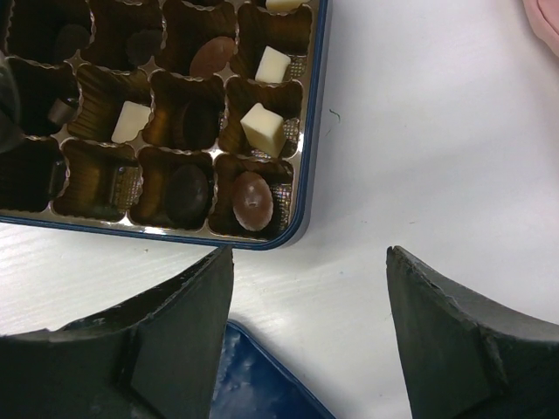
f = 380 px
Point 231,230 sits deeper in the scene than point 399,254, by 3.5 inches.
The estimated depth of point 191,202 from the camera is 9.0 inches.
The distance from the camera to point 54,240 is 10.4 inches.
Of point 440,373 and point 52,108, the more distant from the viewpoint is point 52,108.
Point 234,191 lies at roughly 9.0 inches from the camera.
